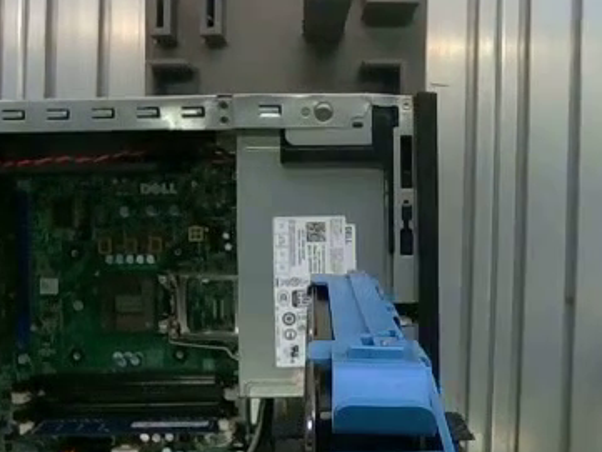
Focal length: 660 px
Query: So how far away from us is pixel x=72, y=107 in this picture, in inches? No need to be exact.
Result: Close to 13 inches.
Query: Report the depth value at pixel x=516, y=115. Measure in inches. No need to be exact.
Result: I'd estimate 20 inches.
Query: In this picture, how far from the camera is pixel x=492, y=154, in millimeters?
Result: I'd estimate 500 millimeters.
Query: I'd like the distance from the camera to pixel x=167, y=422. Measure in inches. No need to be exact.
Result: Somewhere near 19 inches.
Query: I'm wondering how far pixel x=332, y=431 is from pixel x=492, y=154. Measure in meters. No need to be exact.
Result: The distance is about 0.41 meters.
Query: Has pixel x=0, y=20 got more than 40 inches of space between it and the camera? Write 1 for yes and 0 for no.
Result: 0
